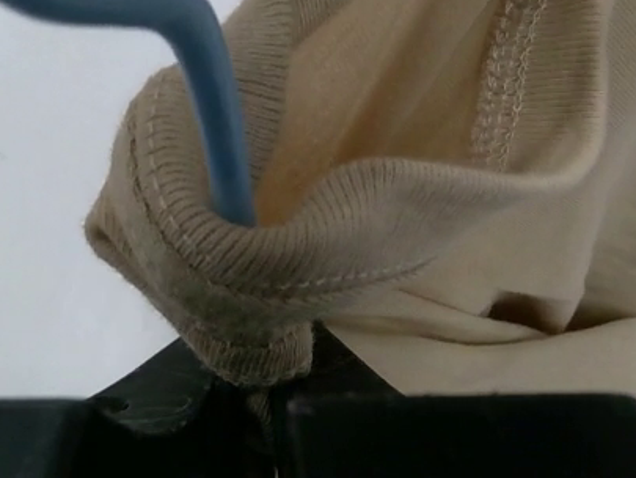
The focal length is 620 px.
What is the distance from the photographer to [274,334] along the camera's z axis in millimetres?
83

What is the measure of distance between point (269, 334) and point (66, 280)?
1.405 feet

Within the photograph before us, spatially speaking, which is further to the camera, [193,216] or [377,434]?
[193,216]

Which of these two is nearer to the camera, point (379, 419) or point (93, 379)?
point (379, 419)

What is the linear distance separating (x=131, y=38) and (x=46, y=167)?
12.9cm

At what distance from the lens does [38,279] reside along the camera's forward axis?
0.48m

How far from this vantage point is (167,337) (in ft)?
1.39

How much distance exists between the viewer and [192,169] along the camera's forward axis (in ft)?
0.27

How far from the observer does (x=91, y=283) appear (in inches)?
17.84

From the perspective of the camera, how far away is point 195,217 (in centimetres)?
7.9

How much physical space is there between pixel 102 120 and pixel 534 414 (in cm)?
43.8

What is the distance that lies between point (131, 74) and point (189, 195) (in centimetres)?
36.6

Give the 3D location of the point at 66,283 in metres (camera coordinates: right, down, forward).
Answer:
(-0.195, 0.035, 0.467)

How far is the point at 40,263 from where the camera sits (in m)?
0.48

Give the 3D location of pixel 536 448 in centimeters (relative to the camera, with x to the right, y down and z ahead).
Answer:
(1.1, 1.1, 3.2)

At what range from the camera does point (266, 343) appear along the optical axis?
8.3 centimetres

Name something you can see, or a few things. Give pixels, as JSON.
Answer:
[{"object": "hanger", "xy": [219, 98]}]

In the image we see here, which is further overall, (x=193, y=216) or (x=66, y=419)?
(x=193, y=216)
